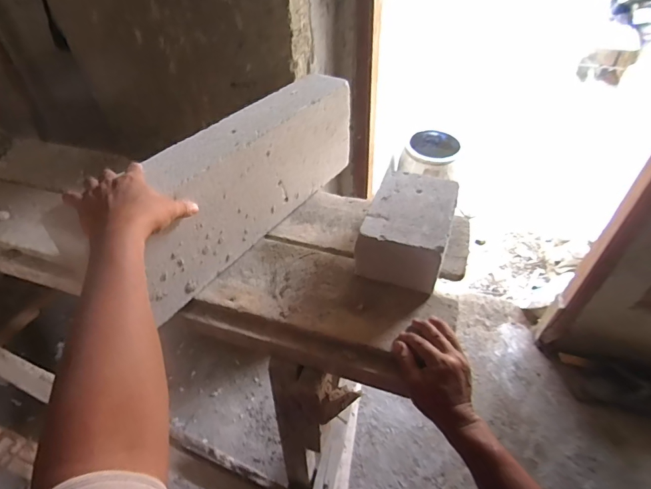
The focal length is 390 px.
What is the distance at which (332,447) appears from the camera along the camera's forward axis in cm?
83.4

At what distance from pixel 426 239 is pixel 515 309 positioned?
134.2 cm

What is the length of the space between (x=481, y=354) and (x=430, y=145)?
125.2cm

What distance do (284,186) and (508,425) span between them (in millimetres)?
1206

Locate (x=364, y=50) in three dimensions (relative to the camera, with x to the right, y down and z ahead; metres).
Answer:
(0.109, -0.547, 1.108)

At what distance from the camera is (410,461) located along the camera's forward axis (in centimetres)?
133.2

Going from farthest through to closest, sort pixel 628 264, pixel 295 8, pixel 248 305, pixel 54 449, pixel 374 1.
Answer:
pixel 628 264 → pixel 374 1 → pixel 295 8 → pixel 248 305 → pixel 54 449

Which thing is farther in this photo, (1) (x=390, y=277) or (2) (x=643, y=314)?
(2) (x=643, y=314)

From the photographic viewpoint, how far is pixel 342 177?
55.76 inches

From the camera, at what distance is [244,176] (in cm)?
63.0

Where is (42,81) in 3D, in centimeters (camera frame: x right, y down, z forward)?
(-119.2, -68.6, 165.4)

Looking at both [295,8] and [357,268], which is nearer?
[357,268]

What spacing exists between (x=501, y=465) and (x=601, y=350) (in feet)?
3.920

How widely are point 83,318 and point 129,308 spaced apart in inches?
1.42

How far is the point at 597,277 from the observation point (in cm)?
123.7

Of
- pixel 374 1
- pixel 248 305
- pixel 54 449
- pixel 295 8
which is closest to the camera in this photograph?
pixel 54 449

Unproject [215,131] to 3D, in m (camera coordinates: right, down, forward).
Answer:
(-0.180, -0.186, 0.644)

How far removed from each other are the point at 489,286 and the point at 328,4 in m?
1.462

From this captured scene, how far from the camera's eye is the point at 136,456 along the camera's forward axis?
281mm

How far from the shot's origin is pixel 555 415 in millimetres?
1348

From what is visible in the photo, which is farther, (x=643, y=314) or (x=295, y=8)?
(x=643, y=314)

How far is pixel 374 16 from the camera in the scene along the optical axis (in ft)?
3.442

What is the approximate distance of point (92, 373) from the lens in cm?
30.0
